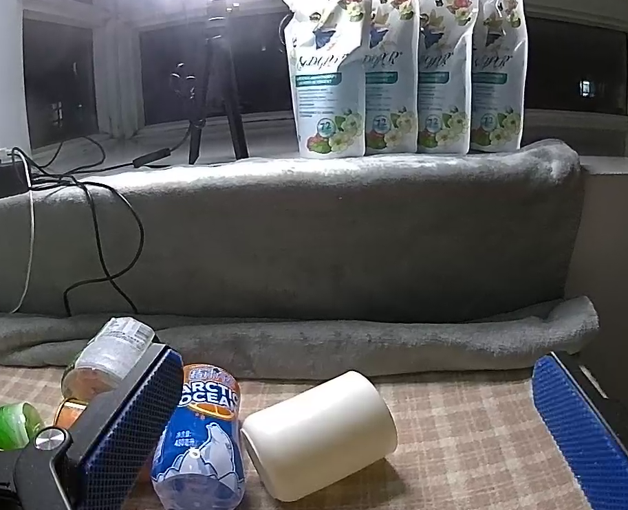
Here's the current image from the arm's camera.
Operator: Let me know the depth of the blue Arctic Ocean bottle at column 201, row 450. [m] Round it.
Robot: Around 0.26 meters
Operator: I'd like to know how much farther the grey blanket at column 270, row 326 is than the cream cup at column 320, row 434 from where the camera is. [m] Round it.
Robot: Around 0.15 meters
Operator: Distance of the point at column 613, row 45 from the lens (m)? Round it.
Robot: Around 0.99 meters
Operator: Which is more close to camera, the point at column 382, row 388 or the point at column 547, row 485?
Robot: The point at column 547, row 485
